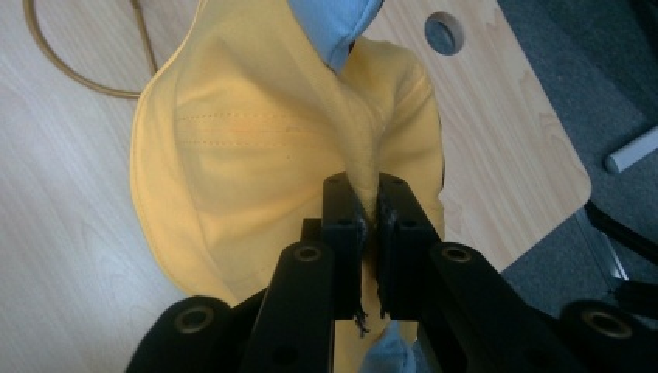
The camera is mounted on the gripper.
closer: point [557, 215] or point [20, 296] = Point [20, 296]
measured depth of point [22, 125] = 260 millimetres
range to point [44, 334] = 252 millimetres
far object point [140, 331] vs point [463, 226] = Point [463, 226]
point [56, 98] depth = 267 millimetres
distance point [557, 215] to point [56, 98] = 505 millimetres
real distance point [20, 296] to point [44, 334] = 34 millimetres
